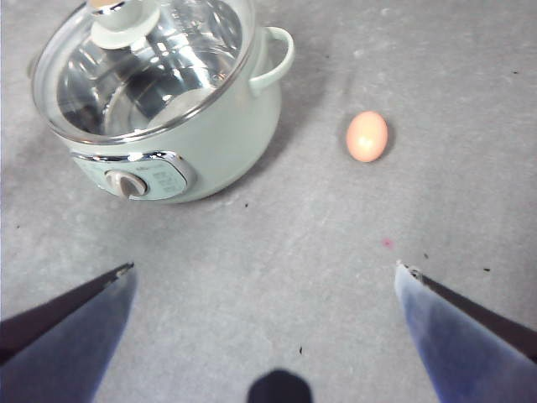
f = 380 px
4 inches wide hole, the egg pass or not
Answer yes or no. Yes
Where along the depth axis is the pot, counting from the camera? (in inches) 12.9 inches
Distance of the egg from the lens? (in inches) 15.6 inches
